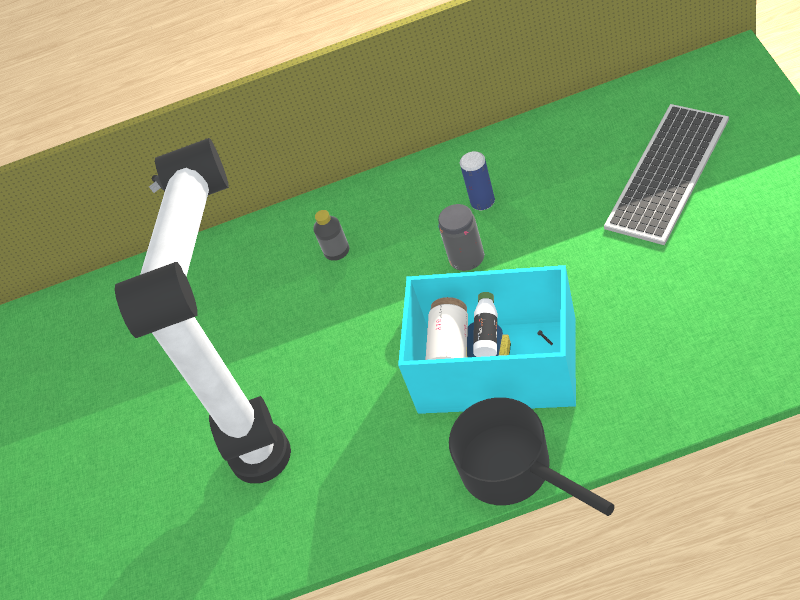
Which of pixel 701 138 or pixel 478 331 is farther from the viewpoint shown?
pixel 701 138

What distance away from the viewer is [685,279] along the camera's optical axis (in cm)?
236.3

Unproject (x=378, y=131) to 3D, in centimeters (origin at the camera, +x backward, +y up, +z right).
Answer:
(-264.9, 36.7, -4.7)

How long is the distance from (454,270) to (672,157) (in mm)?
514

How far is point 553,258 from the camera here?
8.085 ft

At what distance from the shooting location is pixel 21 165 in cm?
245.6

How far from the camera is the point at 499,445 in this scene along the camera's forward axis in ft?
7.325

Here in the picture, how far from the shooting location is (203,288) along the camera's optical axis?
2627mm

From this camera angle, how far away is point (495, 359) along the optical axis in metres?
2.146

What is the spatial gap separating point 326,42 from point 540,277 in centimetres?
208.9

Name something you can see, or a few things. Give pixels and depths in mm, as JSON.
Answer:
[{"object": "jar", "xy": [447, 329], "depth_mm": 2248}, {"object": "pot", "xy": [507, 452], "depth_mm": 2220}]

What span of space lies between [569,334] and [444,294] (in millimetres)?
258

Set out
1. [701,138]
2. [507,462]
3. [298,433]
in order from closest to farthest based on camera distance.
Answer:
[507,462]
[298,433]
[701,138]

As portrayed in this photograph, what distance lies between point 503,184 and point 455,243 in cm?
26.2

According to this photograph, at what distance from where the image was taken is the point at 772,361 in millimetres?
2215

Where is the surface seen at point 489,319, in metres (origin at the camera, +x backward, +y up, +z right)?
(-2.231, -0.036, 0.164)

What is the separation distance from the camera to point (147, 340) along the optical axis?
2.575m

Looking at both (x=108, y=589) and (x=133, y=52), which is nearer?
(x=108, y=589)
